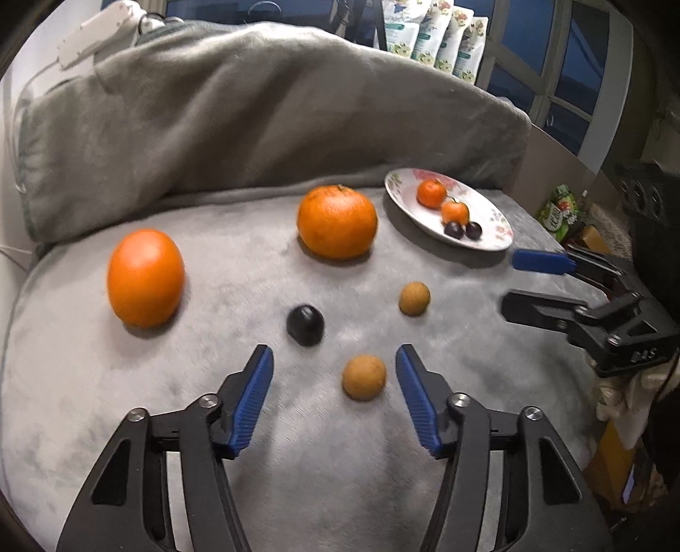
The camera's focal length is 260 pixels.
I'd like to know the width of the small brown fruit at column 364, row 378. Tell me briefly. Measured across, the small brown fruit at column 364, row 378 comes to 0.03m.
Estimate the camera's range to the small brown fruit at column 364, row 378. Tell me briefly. The depth of the small brown fruit at column 364, row 378 is 0.14m.
